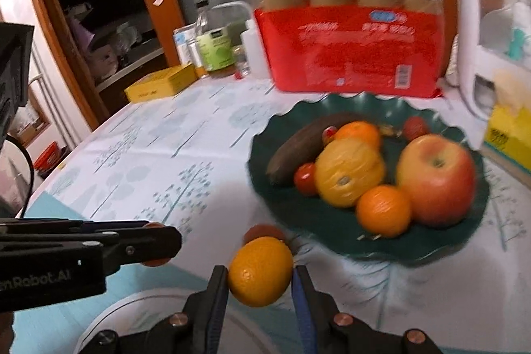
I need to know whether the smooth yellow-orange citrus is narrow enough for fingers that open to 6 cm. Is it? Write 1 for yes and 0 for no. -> 1
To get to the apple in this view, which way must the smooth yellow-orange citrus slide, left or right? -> right
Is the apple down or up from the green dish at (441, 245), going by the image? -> up
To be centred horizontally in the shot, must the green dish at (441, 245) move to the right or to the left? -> left
